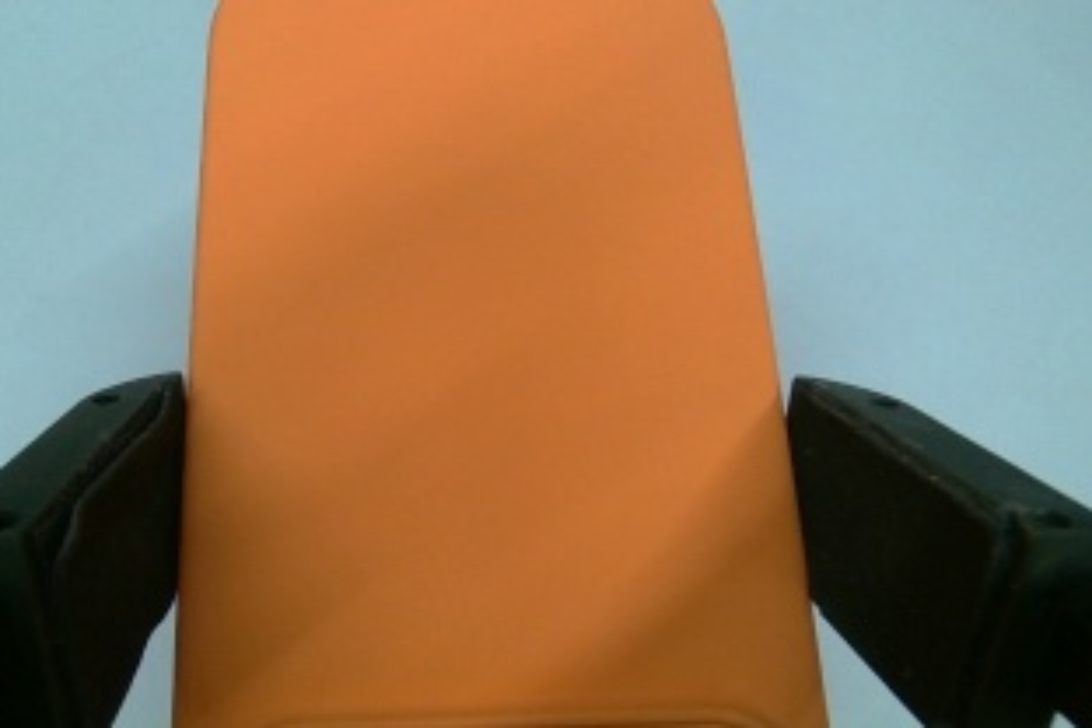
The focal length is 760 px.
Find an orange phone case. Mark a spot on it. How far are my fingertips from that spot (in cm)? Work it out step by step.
Where the fingertips would meet: pixel (505, 433), depth ≈ 11.2 cm
Orange phone case: pixel (495, 586), depth ≈ 8.3 cm
Forward = object depth - fingertip depth = 8.3 - 11.2 = -2.9 cm
Right of the fingertips ≈ -0.4 cm
Down from the fingertips ≈ 1.6 cm
Total distance = sqrt(forward^2 + right^2 + down^2) = sqrt((-2.9)^2 + (-0.4)^2 + 1.6^2) = 3.3 cm
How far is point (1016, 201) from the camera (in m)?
0.198
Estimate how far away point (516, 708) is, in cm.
7.9
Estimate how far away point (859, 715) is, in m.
0.164
